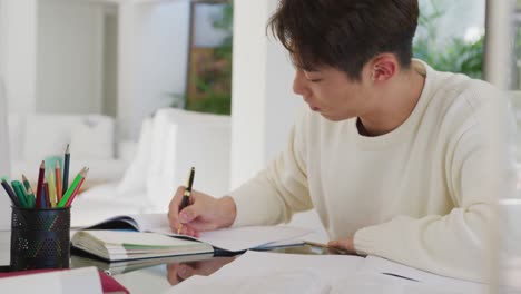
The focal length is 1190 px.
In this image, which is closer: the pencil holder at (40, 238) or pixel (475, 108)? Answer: The pencil holder at (40, 238).
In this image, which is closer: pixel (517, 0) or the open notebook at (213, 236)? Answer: Pixel (517, 0).
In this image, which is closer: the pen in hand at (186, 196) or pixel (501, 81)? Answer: Pixel (501, 81).
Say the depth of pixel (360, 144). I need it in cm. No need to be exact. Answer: Around 221 cm.
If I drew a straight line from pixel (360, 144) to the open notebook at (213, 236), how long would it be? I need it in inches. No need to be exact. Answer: Around 13 in.
